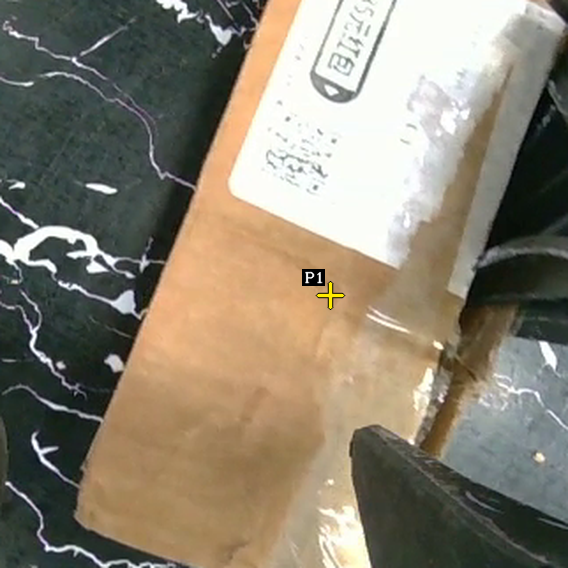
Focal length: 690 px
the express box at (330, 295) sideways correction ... 1.4 inches to the right
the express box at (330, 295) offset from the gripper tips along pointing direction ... 1.3 inches
